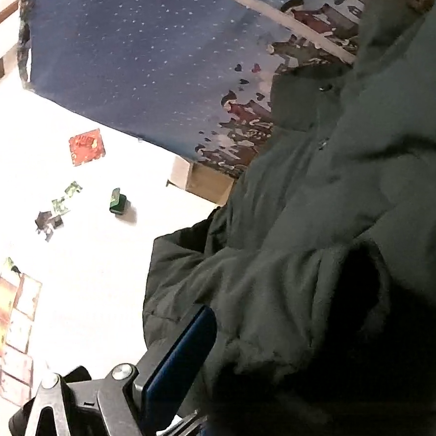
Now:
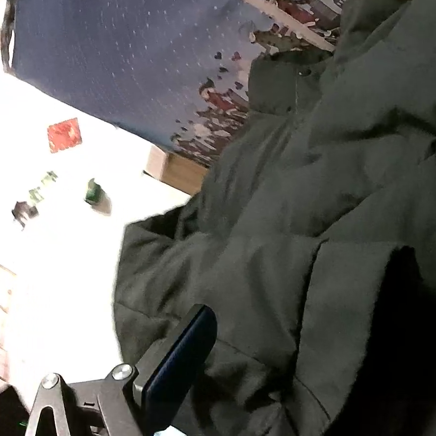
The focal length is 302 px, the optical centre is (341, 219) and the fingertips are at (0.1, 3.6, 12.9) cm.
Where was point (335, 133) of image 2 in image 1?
[353, 154]
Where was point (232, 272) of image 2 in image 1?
[252, 279]
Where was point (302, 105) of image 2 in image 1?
[324, 121]
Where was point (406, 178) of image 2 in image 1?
[418, 197]
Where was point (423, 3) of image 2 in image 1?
[435, 24]
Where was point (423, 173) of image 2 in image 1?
[434, 192]
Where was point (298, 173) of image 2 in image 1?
[321, 193]
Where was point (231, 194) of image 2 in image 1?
[258, 209]
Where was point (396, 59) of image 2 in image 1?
[411, 78]
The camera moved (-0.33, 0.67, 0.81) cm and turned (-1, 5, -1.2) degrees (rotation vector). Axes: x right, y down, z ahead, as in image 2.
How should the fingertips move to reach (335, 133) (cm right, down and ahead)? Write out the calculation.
Match in image 1: (353, 154)
Lens distortion: too large to triangulate
Depth ≈ 16.2 cm
Right of the camera ≈ -0.3 cm
Down from the camera ≈ -4.8 cm
Offset = (right, down, depth) - fingertips = (-0.3, -4.8, 16.2) - (0.1, 3.6, 12.9) = (-0.4, -8.4, 3.3) cm
Would closing now pinch that exact spot? no
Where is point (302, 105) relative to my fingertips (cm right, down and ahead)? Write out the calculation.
Match in image 1: (324, 121)
Lens distortion: small
Corrected for the turn = (324, 121) rotated by (1, -5, 1.2) degrees = (299, 114)
Disparity in y = 114 - 105 = 9 px, too small to triangulate
Depth ≈ 28.5 cm
Right of the camera ≈ -3.9 cm
Down from the camera ≈ -11.5 cm
Offset = (right, down, depth) - fingertips = (-3.9, -11.5, 28.5) - (0.1, 3.6, 12.9) = (-4.0, -15.1, 15.6) cm
Would closing now pinch that exact spot? no
